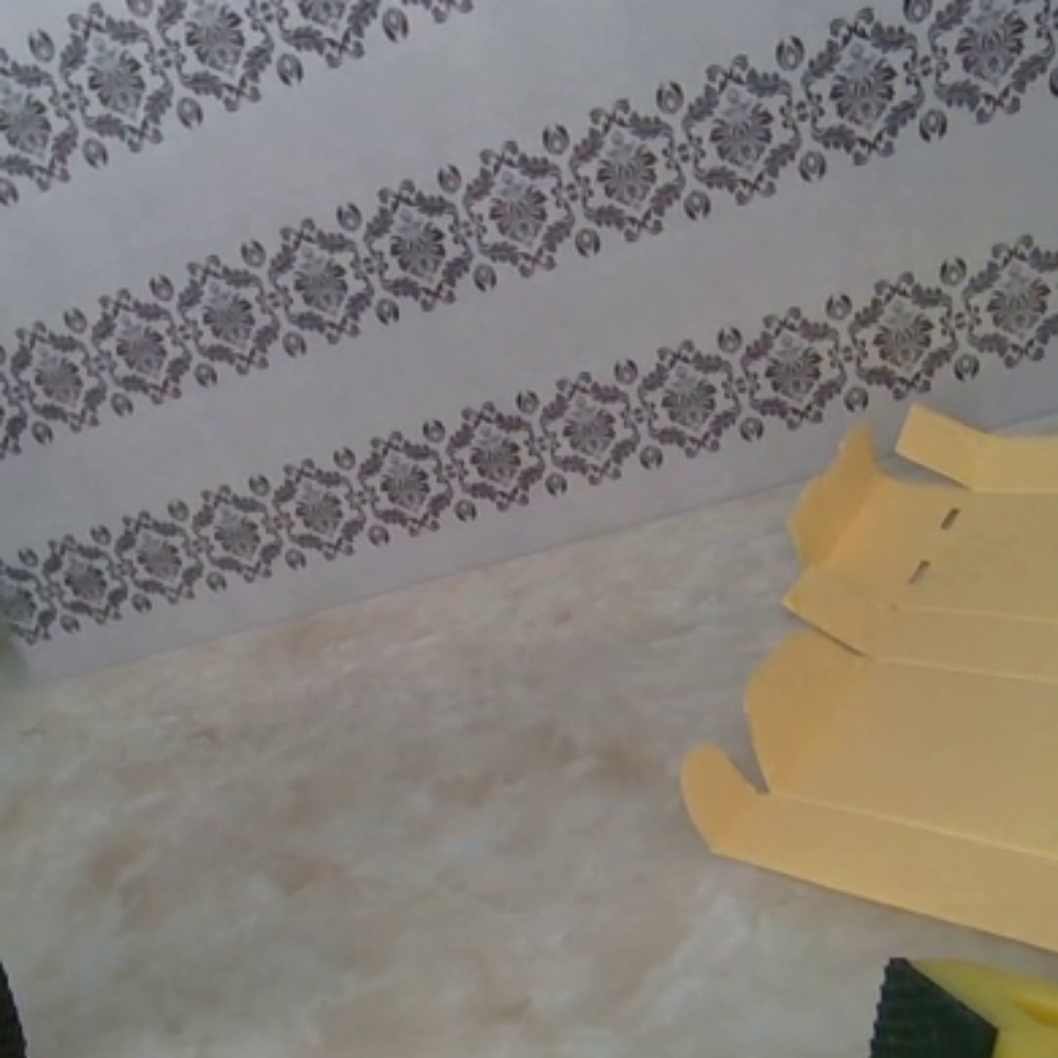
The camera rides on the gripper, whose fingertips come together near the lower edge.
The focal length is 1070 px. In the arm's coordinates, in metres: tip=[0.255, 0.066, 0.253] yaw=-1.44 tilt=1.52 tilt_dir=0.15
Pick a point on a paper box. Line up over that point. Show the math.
Paper box: at (1034, 722)
Spot straight below the gripper: below the picture
Error right in the picture: about 0.161 m
Error up in the picture: about 0.277 m
Picture right, in the arm's axes = (cos(yaw), sin(yaw)) = (cos(-1.44), sin(-1.44)) = (0.130, -0.991)
Picture up, in the arm's axes = (-sin(yaw), cos(yaw)) = (0.991, 0.130)
Move = error right * picture right + error up * picture up = 0.161 * (0.130, -0.991) + 0.277 * (0.991, 0.130) = (0.295, -0.124) m
Goal = tip + move = (0.255, 0.066) + (0.295, -0.124) = (0.550, -0.058) m
Distance to move = sqrt(0.295^2 + (-0.124)^2) = 0.320 m
Lined up already (within 0.02 m)? 0.320 >= 0.02, so no
